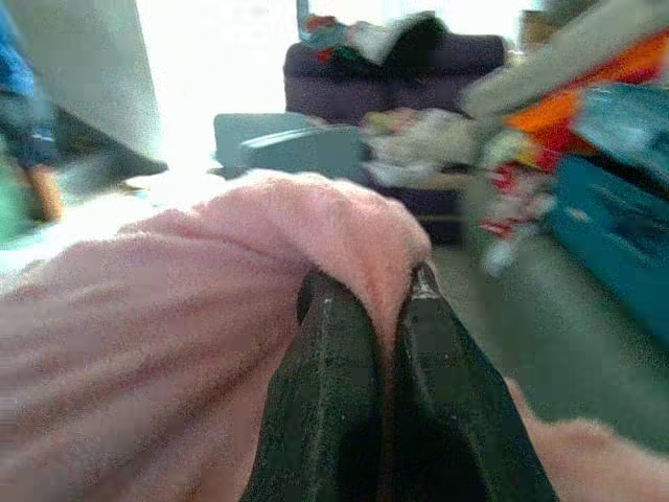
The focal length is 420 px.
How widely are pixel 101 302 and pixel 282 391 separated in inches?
2.40

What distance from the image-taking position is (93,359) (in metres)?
0.090

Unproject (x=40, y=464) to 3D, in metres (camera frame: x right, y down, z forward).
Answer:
(-0.054, 0.039, 0.077)

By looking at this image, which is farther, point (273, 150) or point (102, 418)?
point (273, 150)

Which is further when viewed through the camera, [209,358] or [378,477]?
[209,358]

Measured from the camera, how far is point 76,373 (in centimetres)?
8.8

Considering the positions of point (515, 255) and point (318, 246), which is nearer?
point (318, 246)

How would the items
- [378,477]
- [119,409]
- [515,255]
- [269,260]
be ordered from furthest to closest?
[515,255] → [269,260] → [119,409] → [378,477]

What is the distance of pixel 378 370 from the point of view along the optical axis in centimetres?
6.6

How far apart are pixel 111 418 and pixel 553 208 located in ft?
3.144

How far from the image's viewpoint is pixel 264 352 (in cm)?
10.1

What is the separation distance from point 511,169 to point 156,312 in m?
1.069

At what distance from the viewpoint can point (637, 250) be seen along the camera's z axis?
2.032ft

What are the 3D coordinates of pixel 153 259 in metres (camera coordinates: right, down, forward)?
(-0.046, 0.002, 0.107)

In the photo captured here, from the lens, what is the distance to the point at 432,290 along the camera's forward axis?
0.248ft

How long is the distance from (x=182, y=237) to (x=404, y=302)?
0.065 metres

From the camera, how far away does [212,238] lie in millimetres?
111

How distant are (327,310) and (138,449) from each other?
0.160ft

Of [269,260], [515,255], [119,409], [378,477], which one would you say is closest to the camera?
[378,477]

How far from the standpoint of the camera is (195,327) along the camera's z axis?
0.097 meters

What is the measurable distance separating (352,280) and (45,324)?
7.2cm

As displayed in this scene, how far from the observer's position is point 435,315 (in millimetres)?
70

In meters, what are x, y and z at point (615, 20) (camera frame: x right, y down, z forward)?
(0.690, -0.572, 1.043)
